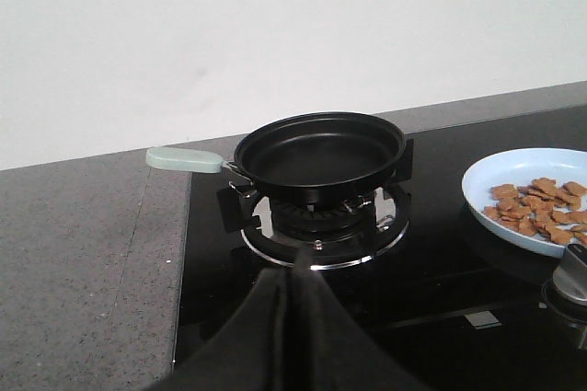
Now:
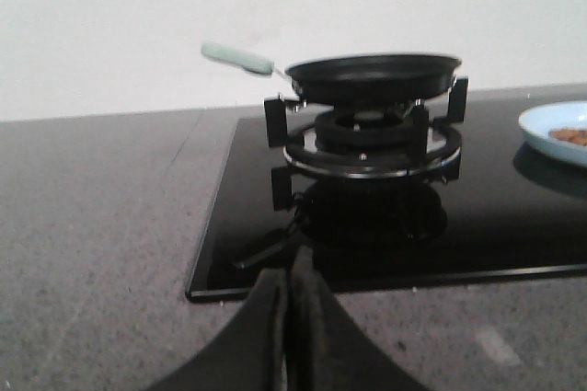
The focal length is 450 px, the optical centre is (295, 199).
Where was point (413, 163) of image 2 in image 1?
[365, 252]
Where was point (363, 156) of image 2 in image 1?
[318, 245]
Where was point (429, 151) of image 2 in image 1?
[380, 227]
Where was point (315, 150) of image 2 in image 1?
[271, 233]
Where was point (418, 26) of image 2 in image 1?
[364, 49]
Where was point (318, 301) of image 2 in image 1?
on the gripper
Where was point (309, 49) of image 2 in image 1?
[257, 80]
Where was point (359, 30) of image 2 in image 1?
[306, 58]
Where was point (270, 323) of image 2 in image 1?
on the gripper
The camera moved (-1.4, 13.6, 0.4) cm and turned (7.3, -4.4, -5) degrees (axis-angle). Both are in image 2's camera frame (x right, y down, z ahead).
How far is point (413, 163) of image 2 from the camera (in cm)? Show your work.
Same point in image 1: (365, 252)
Lens distortion: small
With the camera's turn undone = (365, 252) rotated by (-7.3, 4.4, 5) degrees = (395, 320)
Parallax in y = 320 - 163 = 157 px
Pixels from centre = 320 - 199 = 121 px
Depth = (focal length * move down - pixels from centre * move ahead) / parallax = (450 * 13.6 - 121 * 0.4) / 157 = (6120 - 48.4) / 157 = 6071.6 / 157 = 38.7 cm
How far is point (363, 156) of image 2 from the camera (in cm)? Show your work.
Same point in image 1: (318, 245)
Lens distortion: small
With the camera's turn undone = (318, 245) rotated by (-7.3, 4.4, 5) degrees = (347, 308)
Parallax in y = 308 - 156 = 152 px
Pixels from centre = 308 - 199 = 109 px
Depth = (focal length * move down - pixels from centre * move ahead) / parallax = (450 * 13.6 - 109 * 0.4) / 152 = (6120 - 43.6) / 152 = 6076.4 / 152 = 40.0 cm
